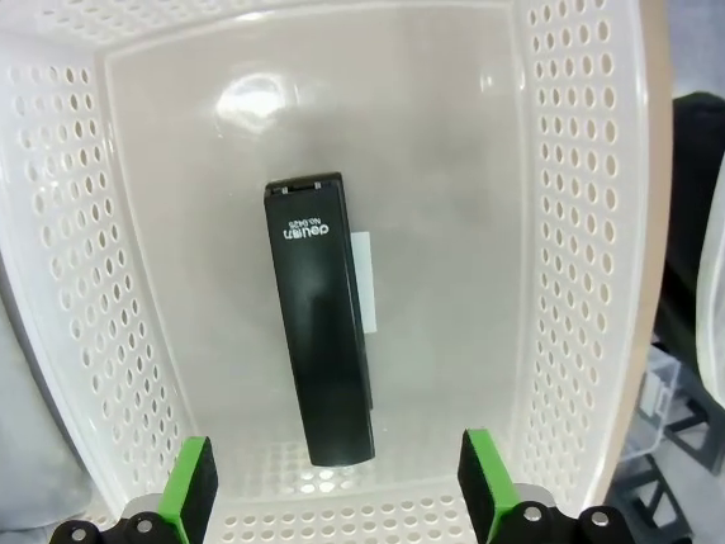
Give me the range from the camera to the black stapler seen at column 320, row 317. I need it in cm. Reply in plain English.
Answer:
The black stapler seen at column 320, row 317 appears at a camera distance of 17.1 cm.
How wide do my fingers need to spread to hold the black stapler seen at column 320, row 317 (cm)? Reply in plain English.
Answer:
In reality, the black stapler seen at column 320, row 317 is 2.9 cm wide.
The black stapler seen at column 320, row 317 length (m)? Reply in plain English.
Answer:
The estimated length of the black stapler seen at column 320, row 317 is 0.117 m.
